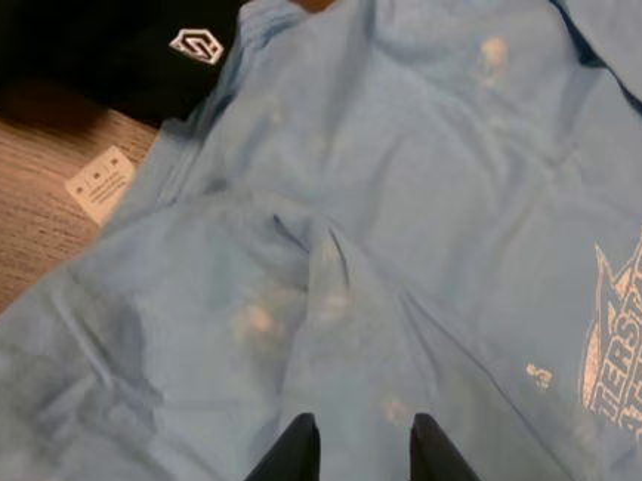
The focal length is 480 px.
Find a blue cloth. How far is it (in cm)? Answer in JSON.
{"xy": [419, 234], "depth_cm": 21.4}
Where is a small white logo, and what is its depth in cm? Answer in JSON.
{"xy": [196, 43], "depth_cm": 19.0}
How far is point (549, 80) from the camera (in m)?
0.237
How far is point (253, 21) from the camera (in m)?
0.212
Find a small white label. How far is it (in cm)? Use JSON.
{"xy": [96, 185], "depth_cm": 19.3}
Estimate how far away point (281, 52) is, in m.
0.214
